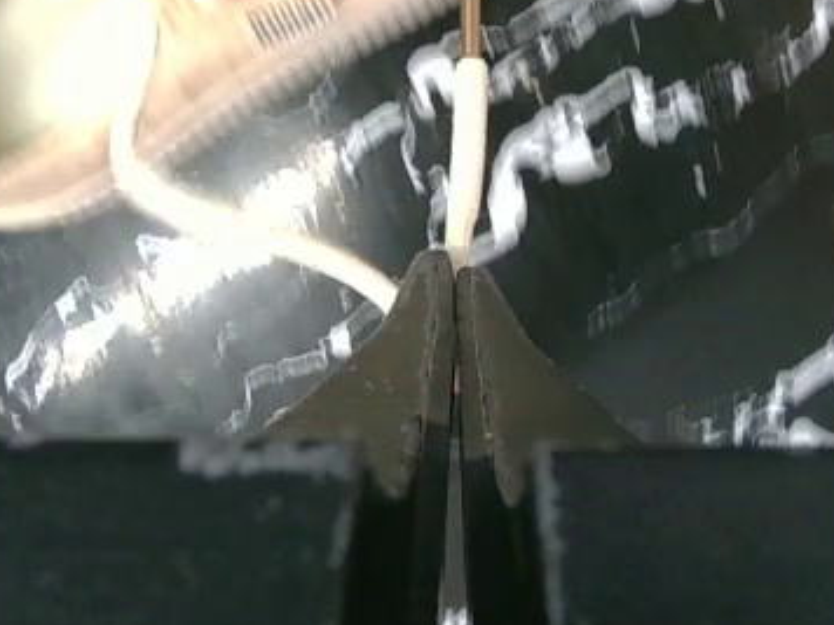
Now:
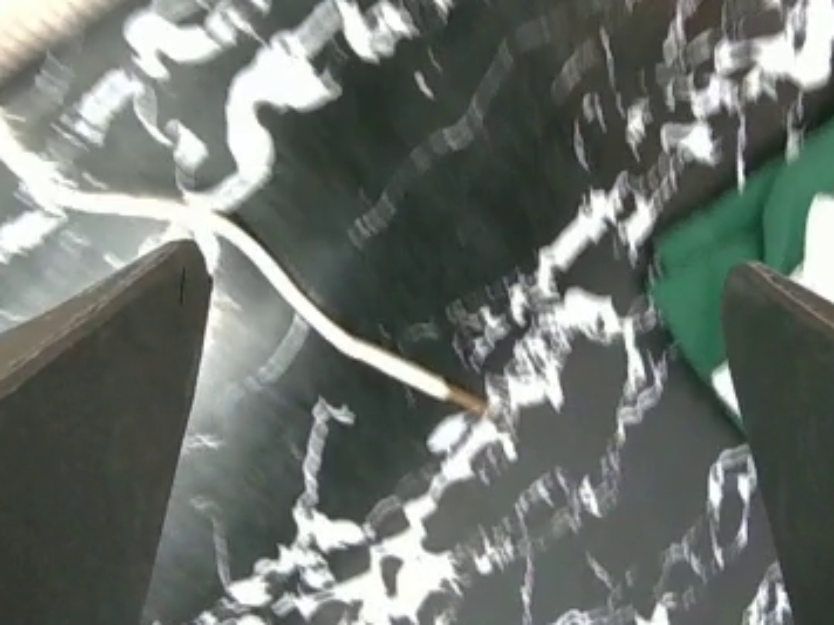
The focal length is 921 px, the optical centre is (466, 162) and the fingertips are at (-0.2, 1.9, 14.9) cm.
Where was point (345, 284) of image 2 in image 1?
[575, 367]
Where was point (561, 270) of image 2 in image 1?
[793, 403]
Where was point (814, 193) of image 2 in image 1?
out of view
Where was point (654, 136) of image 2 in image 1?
out of view
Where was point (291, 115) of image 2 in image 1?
[553, 185]
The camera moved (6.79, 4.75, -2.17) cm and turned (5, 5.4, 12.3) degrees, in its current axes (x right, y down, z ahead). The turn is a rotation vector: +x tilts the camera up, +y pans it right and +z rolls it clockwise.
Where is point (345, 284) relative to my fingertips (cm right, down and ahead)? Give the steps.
In image 1: (575, 367)
Lens distortion: small
Without the rotation = (575, 367) rotated by (-5, -5.4, -12.3) degrees = (540, 431)
Disparity in x = 540 - 345 = 195 px
Pixels from centre = 540 - 466 = 74 px
Depth = (focal length · move right - pixels from centre · move ahead) / disparity = (921 · 6.79 - 74 · (-2.17)) / 195 = (6253.59 - (-160.58)) / 195 = 6414.17 / 195 = 32.9 cm
Right of the camera = (x - centre x) · depth / focal length = (345 - 466) · 32.9 / 921 = -4.3 cm
Down from the camera = (y - centre y) · depth / focal length = (284 - 162) · 32.9 / 921 = 4.4 cm
Offset = (right, down, depth) - fingertips = (-4.3, 4.4, 32.9) - (-0.2, 1.9, 14.9) = (-4.1, 2.5, 18.0) cm
Would closing now pinch that exact spot? no
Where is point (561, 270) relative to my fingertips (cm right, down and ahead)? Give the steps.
In image 1: (793, 403)
Lens distortion: small
Without the rotation = (793, 403) rotated by (-5, -5.4, -12.3) degrees = (757, 415)
Disparity in x = 757 - 561 = 196 px
Pixels from centre = 757 - 466 = 291 px
Depth = (focal length · move right - pixels from centre · move ahead) / disparity = (921 · 6.79 - 291 · (-2.17)) / 196 = (6253.59 - (-631.47)) / 196 = 6885.06 / 196 = 35.1 cm
Right of the camera = (x - centre x) · depth / focal length = (561 - 466) · 35.1 / 921 = 3.6 cm
Down from the camera = (y - centre y) · depth / focal length = (270 - 162) · 35.1 / 921 = 4.1 cm
Offset = (right, down, depth) - fingertips = (3.6, 4.1, 35.1) - (-0.2, 1.9, 14.9) = (3.8, 2.2, 20.2) cm
Would closing now pinch that exact spot? no
